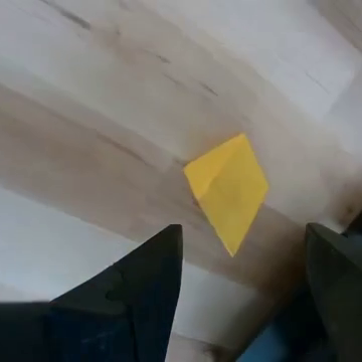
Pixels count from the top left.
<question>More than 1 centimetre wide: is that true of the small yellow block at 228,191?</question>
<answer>Yes</answer>
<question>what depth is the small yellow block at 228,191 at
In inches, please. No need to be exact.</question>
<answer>Approx. 6 inches</answer>
